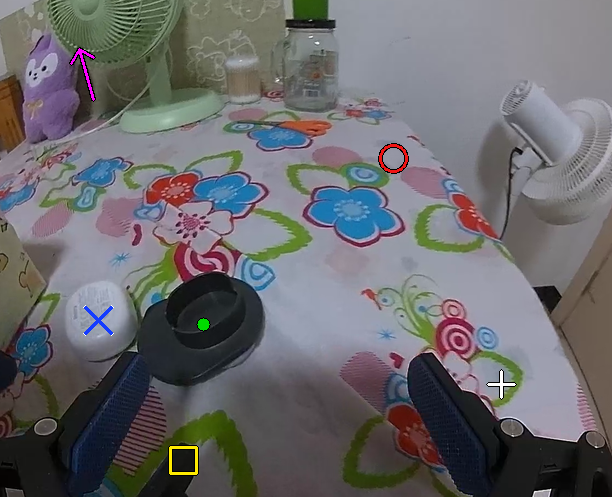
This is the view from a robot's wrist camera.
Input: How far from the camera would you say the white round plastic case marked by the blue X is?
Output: Roughly 6.2 inches from the viewpoint.
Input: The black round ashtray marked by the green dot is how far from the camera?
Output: Maybe 6.4 inches.
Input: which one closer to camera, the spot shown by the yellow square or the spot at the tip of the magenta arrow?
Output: That's the spot shown by the yellow square.
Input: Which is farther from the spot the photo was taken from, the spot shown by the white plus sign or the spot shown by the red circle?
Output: That's the spot shown by the red circle.
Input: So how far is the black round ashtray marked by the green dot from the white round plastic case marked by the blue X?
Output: Somewhere around 2.4 inches.
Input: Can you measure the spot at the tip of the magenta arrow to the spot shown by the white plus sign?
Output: Straight line: 21.8 inches.
